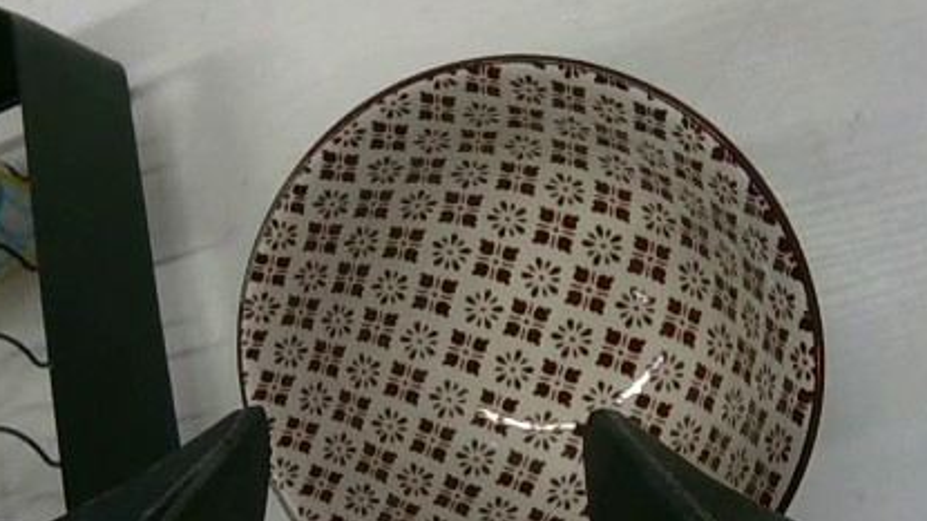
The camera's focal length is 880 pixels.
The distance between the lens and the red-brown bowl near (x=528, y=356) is eight inches.
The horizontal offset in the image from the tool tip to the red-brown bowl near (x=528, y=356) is one inch right.
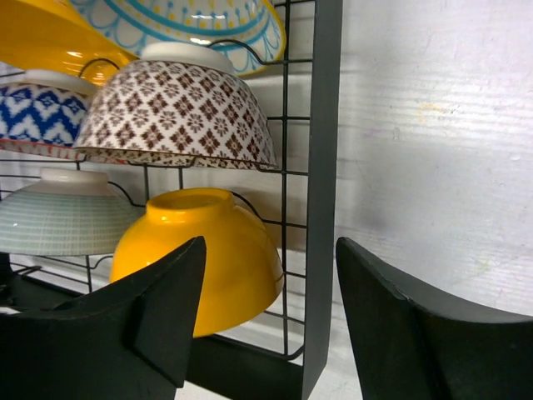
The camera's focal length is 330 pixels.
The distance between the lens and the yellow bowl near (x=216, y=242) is seven inches.
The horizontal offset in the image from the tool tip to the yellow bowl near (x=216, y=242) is one inch left.
